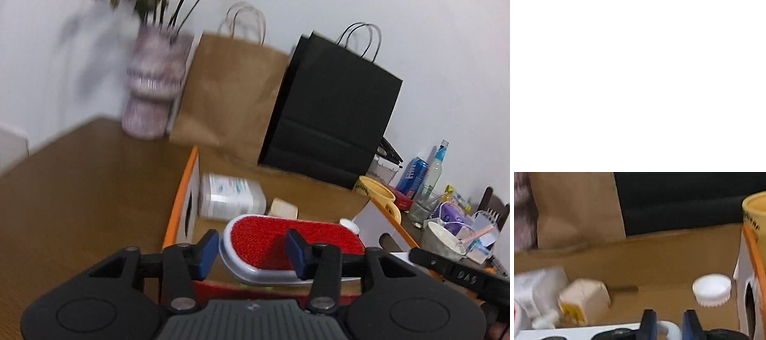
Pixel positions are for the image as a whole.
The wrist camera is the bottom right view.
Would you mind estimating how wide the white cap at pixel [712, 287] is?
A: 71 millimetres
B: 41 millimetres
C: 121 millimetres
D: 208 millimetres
B
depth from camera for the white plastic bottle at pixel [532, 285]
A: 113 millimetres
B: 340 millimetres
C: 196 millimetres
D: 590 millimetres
B
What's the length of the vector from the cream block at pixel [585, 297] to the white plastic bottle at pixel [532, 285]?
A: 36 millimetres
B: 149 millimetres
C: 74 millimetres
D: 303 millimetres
C
